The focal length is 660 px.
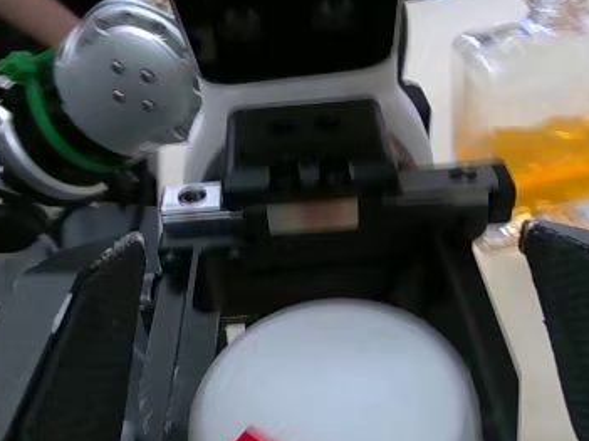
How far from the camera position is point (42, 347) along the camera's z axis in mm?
65

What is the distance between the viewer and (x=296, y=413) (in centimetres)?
9.0

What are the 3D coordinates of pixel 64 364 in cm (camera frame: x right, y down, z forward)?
(-2.4, 1.5, 6.7)

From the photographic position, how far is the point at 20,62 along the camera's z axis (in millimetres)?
259

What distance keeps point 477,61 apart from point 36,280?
0.32 metres

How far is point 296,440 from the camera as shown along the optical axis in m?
0.09

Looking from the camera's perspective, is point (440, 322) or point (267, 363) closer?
point (267, 363)

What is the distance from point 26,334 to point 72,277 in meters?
0.01

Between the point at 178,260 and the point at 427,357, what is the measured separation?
0.06 m

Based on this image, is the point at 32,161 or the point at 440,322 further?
the point at 32,161

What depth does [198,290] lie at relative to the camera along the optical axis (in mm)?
141

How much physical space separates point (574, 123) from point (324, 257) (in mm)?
262

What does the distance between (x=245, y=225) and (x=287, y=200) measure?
1.1 cm

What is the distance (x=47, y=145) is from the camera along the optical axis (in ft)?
0.87

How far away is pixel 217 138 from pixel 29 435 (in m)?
0.10

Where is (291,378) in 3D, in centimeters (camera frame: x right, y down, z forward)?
(-0.1, 2.2, 9.4)

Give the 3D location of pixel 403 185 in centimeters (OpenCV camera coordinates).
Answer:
(2.2, -0.7, 13.6)

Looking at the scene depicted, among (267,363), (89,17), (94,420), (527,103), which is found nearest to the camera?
(94,420)

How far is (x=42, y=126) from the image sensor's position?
261 millimetres

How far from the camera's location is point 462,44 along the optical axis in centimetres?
36.3

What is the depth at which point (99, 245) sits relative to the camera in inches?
3.49

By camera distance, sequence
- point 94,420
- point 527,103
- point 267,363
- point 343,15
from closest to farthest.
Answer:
point 94,420
point 267,363
point 343,15
point 527,103

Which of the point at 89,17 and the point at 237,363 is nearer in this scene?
the point at 237,363
